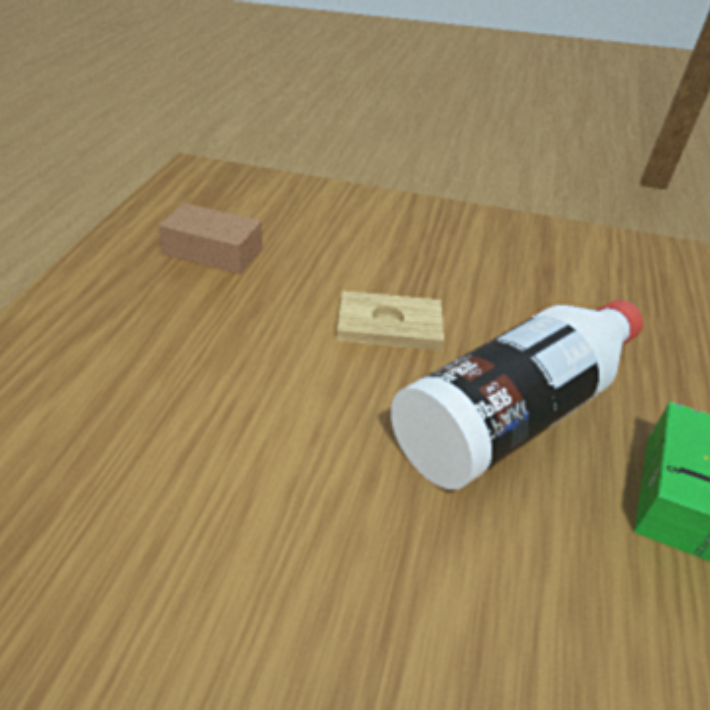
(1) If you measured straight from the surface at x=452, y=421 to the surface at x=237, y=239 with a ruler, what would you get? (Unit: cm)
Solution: 26.2
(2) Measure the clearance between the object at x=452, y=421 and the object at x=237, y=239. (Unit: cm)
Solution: 20.7
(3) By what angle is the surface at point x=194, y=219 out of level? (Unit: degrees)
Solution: 0
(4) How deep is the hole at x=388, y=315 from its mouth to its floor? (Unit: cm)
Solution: 0.9
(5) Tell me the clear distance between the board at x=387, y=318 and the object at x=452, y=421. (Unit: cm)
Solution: 4.4
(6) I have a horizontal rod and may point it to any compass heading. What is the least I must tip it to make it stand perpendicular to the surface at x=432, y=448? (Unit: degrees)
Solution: 0
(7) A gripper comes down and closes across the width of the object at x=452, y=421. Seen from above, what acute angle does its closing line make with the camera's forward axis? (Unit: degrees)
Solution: 40
